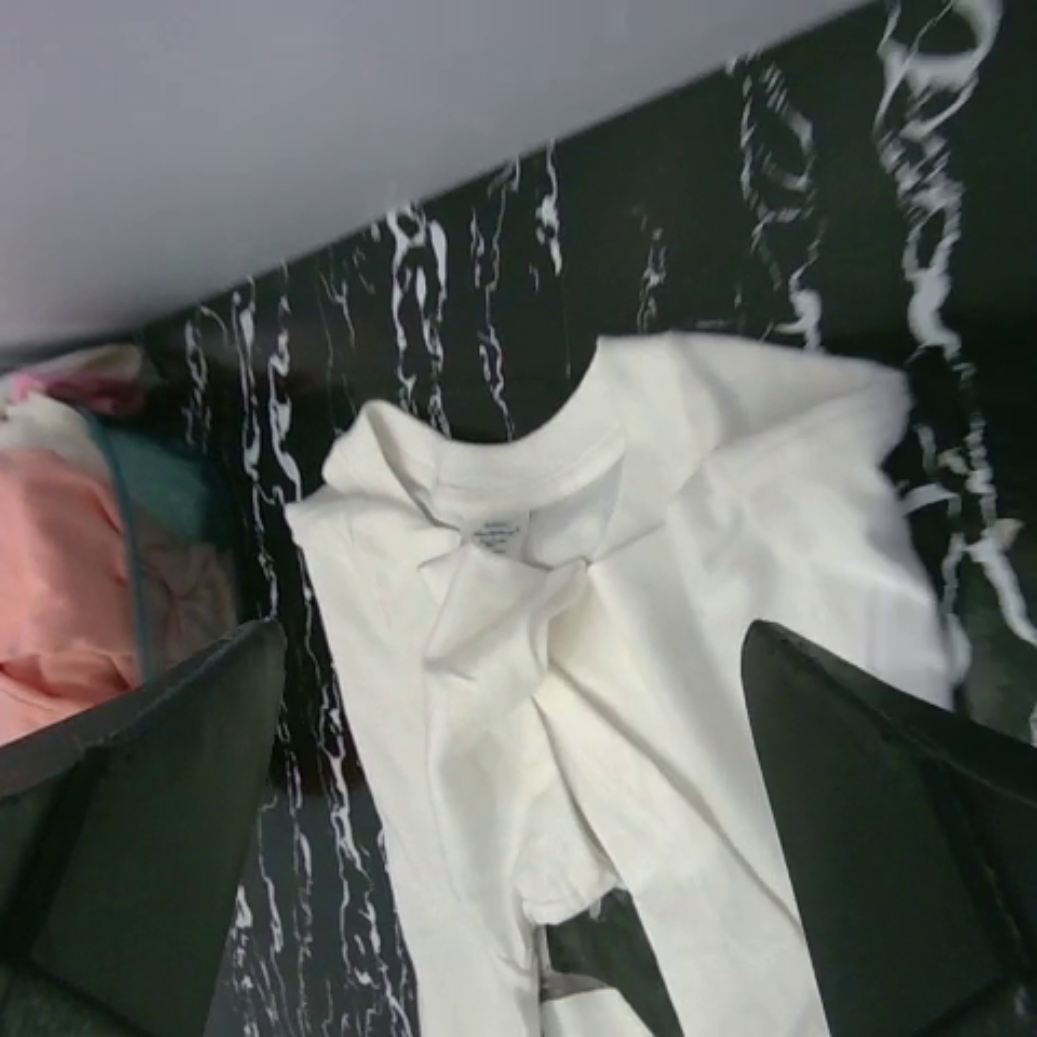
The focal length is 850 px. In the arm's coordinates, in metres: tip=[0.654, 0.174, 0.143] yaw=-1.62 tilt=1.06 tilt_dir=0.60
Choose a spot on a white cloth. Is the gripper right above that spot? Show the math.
White cloth: pixel (543, 599)
Going straight down, the gripper lands at: (835, 565)
Gap right in the image ≈ -0.095 m
Gap up in the image ≈ -0.020 m
Image right, in the arm's axes = (cos(yaw), sin(yaw)) = (cos(-1.62), sin(-1.62)) = (-0.049, -0.999)
Image up, in the arm's axes = (-sin(yaw), cos(yaw)) = (0.999, -0.049)
Move = gap right * image right + gap up * image up = -0.095 * (-0.049, -0.999) + (-0.020) * (0.999, -0.049) = (-0.015, 0.096) m
Goal = tip + move = (0.654, 0.174) + (-0.015, 0.096) = (0.639, 0.270) m
Distance to move = sqrt((-0.015)^2 + 0.096^2) = 0.097 m
Lined up (within 0.02 m)? 0.097 >= 0.02, so no
